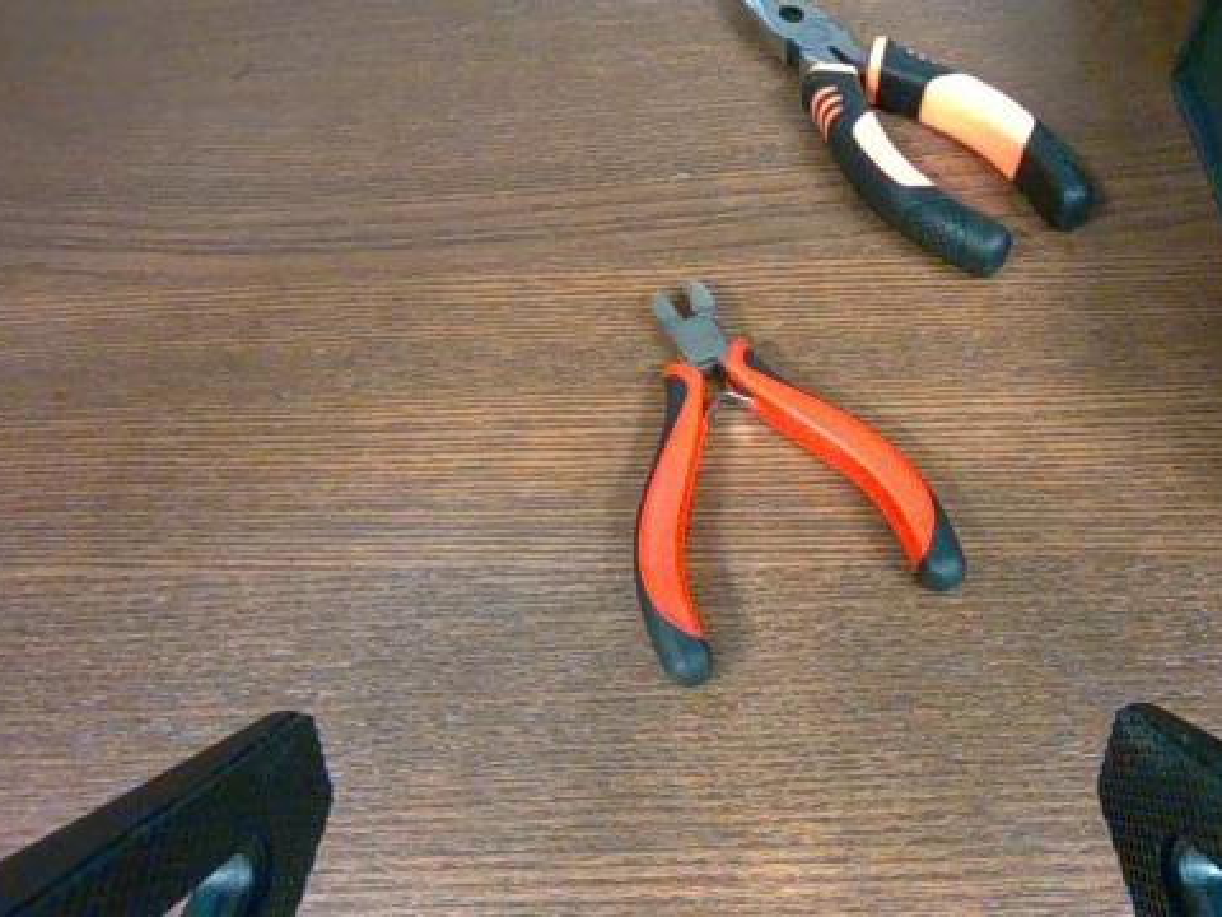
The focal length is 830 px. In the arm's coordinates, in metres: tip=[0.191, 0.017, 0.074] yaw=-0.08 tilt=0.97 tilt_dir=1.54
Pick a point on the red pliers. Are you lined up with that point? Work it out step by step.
Red pliers: pixel (828, 431)
Where the gripper would land, going straight down: (747, 828)
Error right in the picture ≈ 0.022 m
Error up in the picture ≈ 0.088 m
Picture right, in the arm's axes = (cos(yaw), sin(yaw)) = (cos(-0.08), sin(-0.08)) = (0.997, -0.080)
Picture up, in the arm's axes = (-sin(yaw), cos(yaw)) = (0.080, 0.997)
Move = error right × picture right + error up × picture up = 0.022 × (0.997, -0.080) + 0.088 × (0.080, 0.997) = (0.029, 0.086) m
New position = tip + move = (0.191, 0.017) + (0.029, 0.086) = (0.220, 0.103) m
Length of the move = √(0.029² + 0.086²) = 0.091 m
Lined up (within 0.02 m)? 0.091 ≥ 0.02, so no
